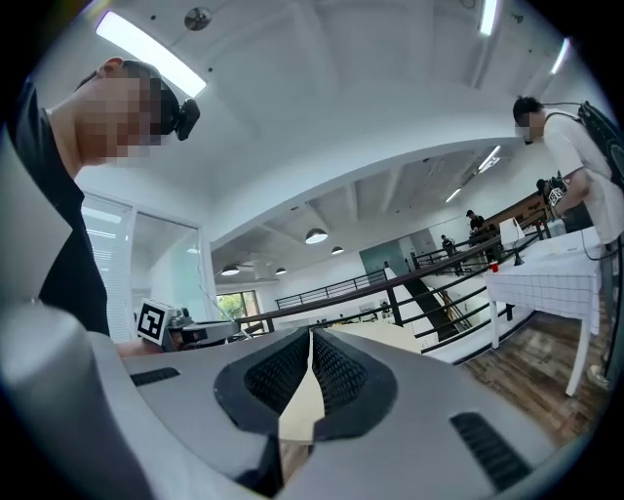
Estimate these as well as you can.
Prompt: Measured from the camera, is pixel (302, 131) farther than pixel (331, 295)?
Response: No

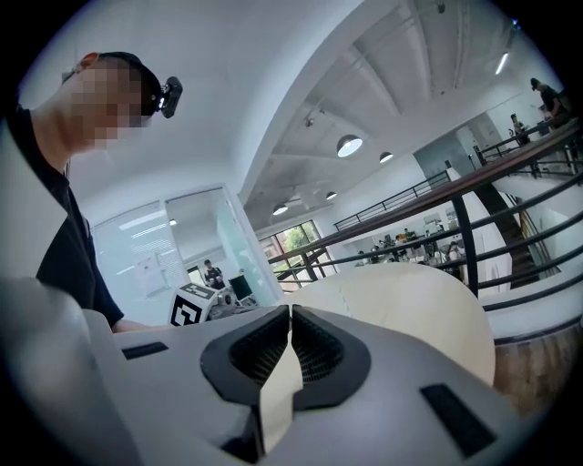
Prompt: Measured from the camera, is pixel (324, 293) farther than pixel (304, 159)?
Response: No

